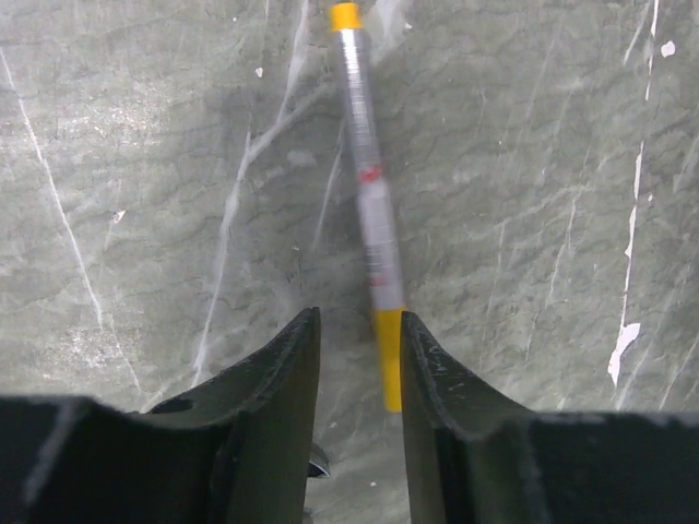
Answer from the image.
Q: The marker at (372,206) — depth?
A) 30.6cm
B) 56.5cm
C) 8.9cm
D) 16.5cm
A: D
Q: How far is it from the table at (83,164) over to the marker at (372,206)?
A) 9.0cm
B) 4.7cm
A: A
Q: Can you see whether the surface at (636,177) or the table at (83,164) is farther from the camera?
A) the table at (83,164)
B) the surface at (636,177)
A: B
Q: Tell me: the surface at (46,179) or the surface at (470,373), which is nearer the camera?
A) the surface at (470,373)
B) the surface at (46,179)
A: A
